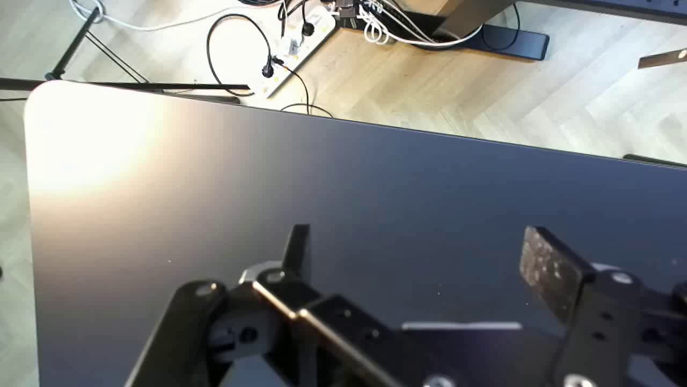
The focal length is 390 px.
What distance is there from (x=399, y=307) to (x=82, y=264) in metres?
0.460

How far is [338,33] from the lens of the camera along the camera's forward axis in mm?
1222

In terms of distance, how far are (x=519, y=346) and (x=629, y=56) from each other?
139.8 cm

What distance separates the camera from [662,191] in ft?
1.623

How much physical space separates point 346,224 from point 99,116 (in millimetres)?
358

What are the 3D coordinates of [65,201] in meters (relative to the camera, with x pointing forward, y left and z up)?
(0.552, 0.392, -0.009)

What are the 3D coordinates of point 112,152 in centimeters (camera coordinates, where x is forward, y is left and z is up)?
(53.2, 31.4, 5.8)

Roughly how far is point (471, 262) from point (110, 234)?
505 mm

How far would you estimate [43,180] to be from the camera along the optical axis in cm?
54.7

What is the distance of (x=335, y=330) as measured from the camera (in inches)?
3.41

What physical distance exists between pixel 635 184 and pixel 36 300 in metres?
0.850

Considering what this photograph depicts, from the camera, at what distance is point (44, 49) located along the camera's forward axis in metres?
1.441

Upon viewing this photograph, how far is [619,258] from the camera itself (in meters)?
0.518

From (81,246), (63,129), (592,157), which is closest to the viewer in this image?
(592,157)

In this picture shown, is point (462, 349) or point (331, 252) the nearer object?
point (462, 349)

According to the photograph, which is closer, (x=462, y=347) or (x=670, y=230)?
(x=462, y=347)

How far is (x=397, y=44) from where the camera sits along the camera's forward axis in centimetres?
121.4

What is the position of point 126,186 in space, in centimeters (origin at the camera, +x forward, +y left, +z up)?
(54.2, 30.2, 1.2)

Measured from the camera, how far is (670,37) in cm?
113.5

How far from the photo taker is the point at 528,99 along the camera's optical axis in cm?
121.0

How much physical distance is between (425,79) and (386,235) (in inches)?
32.95

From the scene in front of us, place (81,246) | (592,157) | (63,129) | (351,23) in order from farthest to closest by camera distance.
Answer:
1. (351,23)
2. (81,246)
3. (63,129)
4. (592,157)

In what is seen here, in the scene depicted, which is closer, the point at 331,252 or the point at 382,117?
the point at 331,252
